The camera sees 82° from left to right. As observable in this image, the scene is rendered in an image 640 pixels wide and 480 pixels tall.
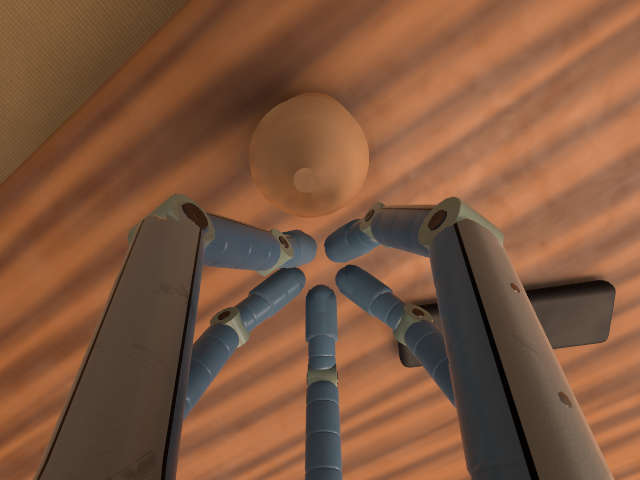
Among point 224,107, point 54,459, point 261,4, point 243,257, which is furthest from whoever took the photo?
point 224,107

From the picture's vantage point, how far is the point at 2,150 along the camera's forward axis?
0.69 meters

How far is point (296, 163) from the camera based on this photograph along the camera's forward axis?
0.487 feet

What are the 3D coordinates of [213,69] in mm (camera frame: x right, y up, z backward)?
(-72, 116, -250)

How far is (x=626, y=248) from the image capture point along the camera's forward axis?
0.30m

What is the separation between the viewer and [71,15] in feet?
2.00

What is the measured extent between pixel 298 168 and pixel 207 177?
15.4 cm

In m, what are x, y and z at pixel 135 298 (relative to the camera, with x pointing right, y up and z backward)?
(-0.029, -0.009, -0.059)

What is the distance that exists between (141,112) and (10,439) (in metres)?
0.38

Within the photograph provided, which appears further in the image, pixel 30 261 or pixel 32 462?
pixel 32 462

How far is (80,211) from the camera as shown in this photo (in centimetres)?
29.0

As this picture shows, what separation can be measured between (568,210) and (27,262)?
0.44 metres

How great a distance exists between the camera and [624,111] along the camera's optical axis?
0.851 feet

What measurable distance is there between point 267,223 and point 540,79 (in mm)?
219

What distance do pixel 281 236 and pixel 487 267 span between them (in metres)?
0.08

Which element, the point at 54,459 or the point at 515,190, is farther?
the point at 515,190

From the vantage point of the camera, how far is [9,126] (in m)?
0.68

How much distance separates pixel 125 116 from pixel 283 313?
7.75 inches

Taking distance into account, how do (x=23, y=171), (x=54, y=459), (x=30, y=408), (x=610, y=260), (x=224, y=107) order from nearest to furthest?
1. (x=54, y=459)
2. (x=224, y=107)
3. (x=23, y=171)
4. (x=610, y=260)
5. (x=30, y=408)

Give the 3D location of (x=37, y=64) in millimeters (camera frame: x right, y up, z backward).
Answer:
(-488, 303, -637)

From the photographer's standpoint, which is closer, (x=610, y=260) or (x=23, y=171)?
(x=23, y=171)

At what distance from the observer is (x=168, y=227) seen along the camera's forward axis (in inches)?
2.98

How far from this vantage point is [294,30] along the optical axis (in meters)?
0.24
